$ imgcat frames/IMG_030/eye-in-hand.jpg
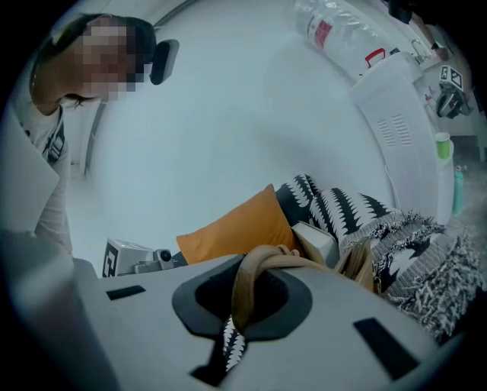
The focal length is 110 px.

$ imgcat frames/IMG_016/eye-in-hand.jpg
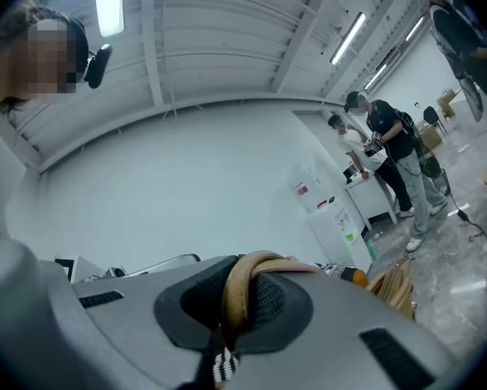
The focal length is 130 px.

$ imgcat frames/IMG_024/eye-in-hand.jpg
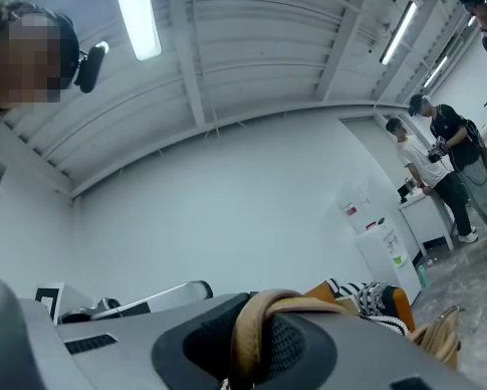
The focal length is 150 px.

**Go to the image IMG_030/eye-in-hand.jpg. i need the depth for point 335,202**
28.2 cm.

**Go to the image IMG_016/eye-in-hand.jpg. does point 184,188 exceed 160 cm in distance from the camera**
No.

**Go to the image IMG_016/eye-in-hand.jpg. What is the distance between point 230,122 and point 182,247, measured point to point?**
156.7 cm.

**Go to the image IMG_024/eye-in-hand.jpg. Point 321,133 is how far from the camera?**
200.1 cm.

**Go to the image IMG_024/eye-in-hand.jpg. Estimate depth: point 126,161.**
153.0 cm.

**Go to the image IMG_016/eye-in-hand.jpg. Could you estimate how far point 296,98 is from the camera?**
221.9 cm.

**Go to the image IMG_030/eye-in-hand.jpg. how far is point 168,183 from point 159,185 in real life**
8.8 cm.

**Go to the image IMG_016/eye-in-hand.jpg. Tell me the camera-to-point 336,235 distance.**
104.3 cm.

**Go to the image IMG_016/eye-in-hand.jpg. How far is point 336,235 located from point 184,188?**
146.7 cm.

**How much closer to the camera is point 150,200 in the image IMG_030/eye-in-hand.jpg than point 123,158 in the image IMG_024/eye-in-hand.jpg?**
77.1 cm.

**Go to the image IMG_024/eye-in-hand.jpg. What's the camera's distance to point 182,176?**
161.0 cm.

